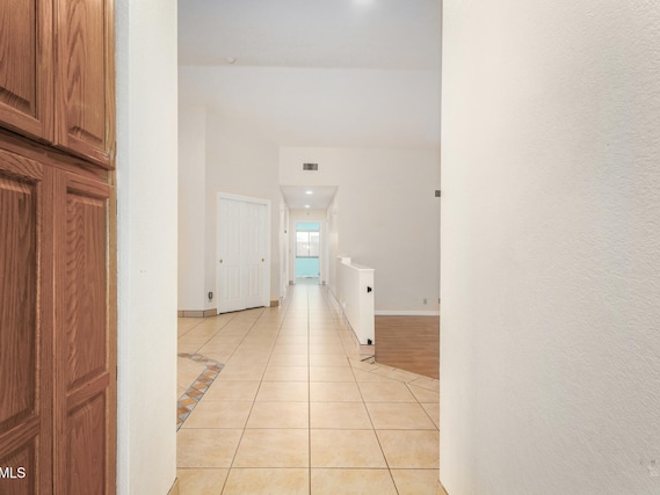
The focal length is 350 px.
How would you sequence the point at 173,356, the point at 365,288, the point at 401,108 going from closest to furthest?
the point at 173,356, the point at 365,288, the point at 401,108

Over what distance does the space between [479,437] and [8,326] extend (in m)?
1.42

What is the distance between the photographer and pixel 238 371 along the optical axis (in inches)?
133

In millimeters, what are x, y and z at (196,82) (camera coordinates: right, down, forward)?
(-1826, -2243, 4721)

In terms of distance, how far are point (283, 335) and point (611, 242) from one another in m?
4.45

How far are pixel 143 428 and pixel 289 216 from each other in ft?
36.7

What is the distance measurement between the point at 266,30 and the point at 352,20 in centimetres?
84

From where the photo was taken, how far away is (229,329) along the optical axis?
5054mm

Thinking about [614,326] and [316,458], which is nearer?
[614,326]

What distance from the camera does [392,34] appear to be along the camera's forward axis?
3.53 meters

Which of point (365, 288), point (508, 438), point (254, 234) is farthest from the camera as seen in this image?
point (254, 234)

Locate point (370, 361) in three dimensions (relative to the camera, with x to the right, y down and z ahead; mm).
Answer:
(429, 1227, 3823)

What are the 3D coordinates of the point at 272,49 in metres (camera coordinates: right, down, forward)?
(-0.63, -2.12, 3.74)

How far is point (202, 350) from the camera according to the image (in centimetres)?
404

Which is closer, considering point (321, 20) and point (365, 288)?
point (321, 20)

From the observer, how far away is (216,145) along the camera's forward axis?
6016 mm

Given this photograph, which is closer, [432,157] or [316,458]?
[316,458]

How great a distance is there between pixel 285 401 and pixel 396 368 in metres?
1.44

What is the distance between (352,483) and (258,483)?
48 cm

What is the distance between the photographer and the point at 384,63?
407cm

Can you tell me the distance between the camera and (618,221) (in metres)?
0.69

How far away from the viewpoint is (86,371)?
3.27 feet

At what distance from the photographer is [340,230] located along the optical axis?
742 cm
